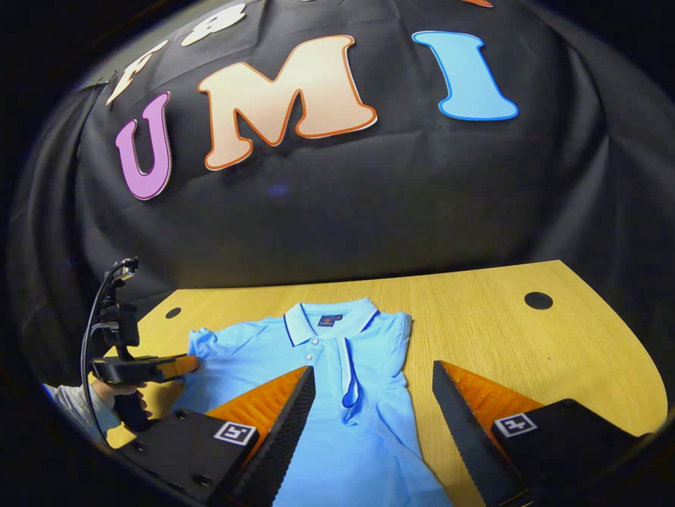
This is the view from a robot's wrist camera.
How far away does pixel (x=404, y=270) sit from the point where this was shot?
about 489 millimeters
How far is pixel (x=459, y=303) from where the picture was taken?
about 361 millimeters
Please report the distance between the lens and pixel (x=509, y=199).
about 379 millimeters
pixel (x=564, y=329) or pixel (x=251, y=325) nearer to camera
pixel (x=564, y=329)
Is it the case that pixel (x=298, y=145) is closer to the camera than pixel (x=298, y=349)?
nope
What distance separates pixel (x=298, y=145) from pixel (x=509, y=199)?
about 422 millimeters
